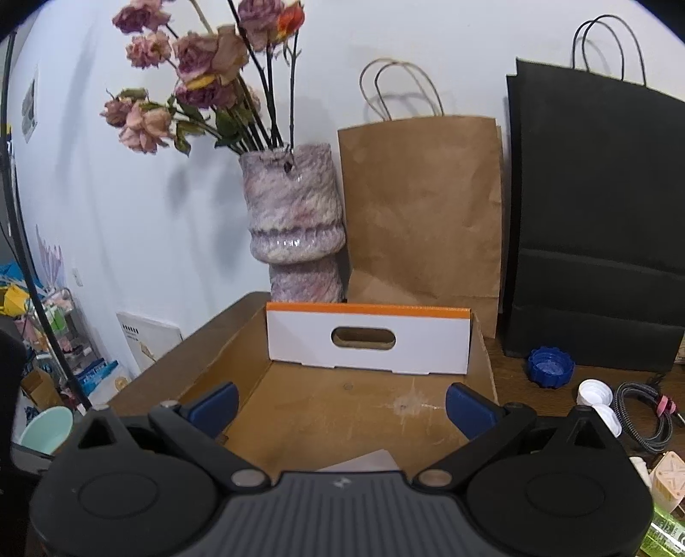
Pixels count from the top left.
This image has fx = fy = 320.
Of the black paper bag at 600,223 and the spot at pixel 534,349, the more remote from the camera is the spot at pixel 534,349.
The nearer to the camera, of the brown paper bag at 420,206 and the blue cap at 550,366, is the blue cap.
The distance from the camera to the marbled vase at 296,232 is 38.7cm.
Looking through the camera, the cardboard box at 343,411 is about 29.4cm away.
The distance between the lens and the spot at pixel 343,401 is 30.8cm.
The spot at pixel 398,59 and the spot at pixel 337,457 differ in depth, and the closer of them is the spot at pixel 337,457.
Relative to the camera, the spot at pixel 299,397 sits at a depth of 31.8cm.
